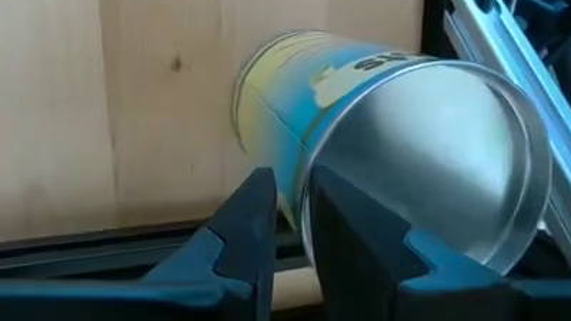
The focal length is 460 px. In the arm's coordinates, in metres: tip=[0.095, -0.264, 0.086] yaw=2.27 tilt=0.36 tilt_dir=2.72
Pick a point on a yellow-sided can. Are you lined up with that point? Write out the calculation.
Yellow-sided can: at (356, 94)
Where the gripper would land: (196, 108)
Offset right in the image ≈ 0.020 m
Offset up in the image ≈ 0.020 m
Image right, in the arm's axes = (cos(yaw), sin(yaw)) = (cos(2.27), sin(2.27)) = (-0.644, 0.765)
Image up, in the arm's axes = (-sin(yaw), cos(yaw)) = (-0.765, -0.644)
Move = offset right × image right + offset up × image up = 0.020 × (-0.644, 0.765) + 0.020 × (-0.765, -0.644) = (-0.028, 0.002) m
Target = tip + move = (0.095, -0.264) + (-0.028, 0.002) = (0.067, -0.262) m
Distance to move = √((-0.028)² + 0.002²) = 0.028 m
Lined up (within 0.02 m)? 0.028 ≥ 0.02, so no
